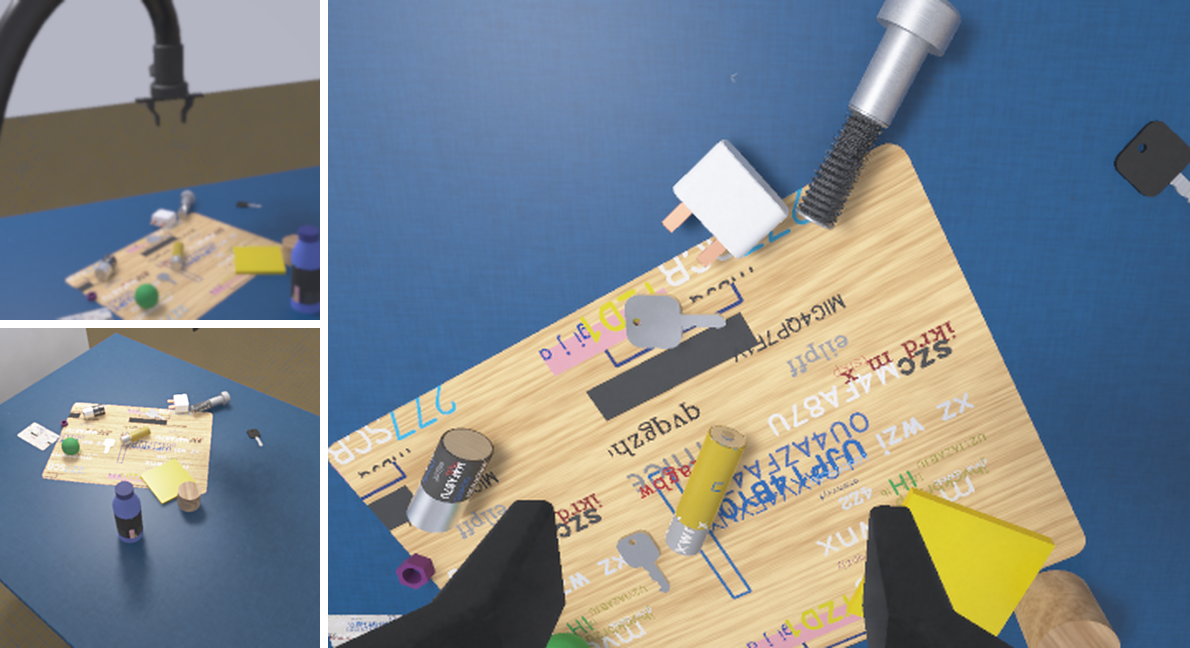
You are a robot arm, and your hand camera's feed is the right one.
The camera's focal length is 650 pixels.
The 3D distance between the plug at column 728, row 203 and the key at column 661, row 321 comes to 0.074 metres.
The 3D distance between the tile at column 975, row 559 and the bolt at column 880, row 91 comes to 0.251 metres.
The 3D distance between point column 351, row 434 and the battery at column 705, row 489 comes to 0.193 metres.
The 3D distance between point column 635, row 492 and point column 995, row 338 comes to 0.209 metres.
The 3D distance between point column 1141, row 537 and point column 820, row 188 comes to 0.265 metres.
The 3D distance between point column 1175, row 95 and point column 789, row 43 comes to 0.171 metres.
